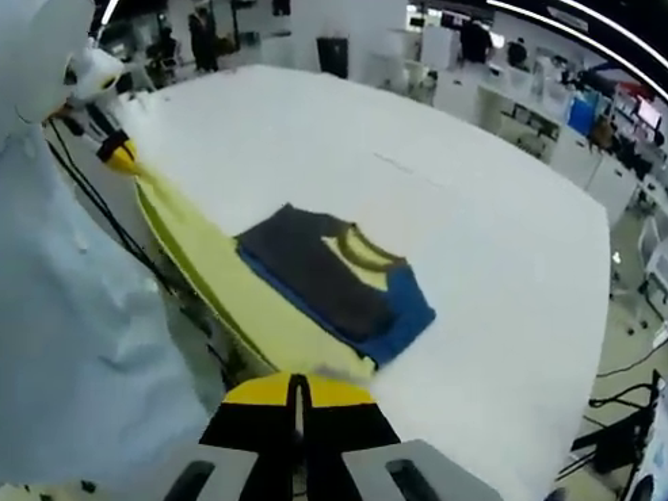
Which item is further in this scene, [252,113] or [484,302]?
[252,113]

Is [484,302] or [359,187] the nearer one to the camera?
[484,302]

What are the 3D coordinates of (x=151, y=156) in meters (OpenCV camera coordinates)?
(-0.577, -0.307, 0.750)

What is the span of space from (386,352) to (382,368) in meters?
0.025

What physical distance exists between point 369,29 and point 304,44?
37.63 inches

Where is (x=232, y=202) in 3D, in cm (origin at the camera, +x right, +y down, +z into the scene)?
(-21.8, -10.5, 58.7)

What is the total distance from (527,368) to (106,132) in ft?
2.302

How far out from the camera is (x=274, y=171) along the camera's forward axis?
67.9 cm

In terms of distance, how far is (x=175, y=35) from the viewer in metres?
3.743

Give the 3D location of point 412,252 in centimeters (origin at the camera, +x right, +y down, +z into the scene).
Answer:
(14.3, 0.4, 51.0)

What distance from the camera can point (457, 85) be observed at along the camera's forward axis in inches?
78.80

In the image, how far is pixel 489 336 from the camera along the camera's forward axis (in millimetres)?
393

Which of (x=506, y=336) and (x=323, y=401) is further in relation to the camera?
(x=506, y=336)

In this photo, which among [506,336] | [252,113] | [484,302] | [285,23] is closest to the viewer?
[506,336]

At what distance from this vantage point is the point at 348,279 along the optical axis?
0.459m

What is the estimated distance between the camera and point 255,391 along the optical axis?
9.2cm

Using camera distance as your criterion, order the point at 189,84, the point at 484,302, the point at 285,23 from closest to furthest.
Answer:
1. the point at 484,302
2. the point at 189,84
3. the point at 285,23

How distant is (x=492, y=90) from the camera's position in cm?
184.0

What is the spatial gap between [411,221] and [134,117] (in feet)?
4.587

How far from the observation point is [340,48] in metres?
2.413

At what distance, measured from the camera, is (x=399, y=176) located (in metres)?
0.690

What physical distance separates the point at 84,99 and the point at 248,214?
387 mm

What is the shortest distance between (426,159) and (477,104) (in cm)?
191.7
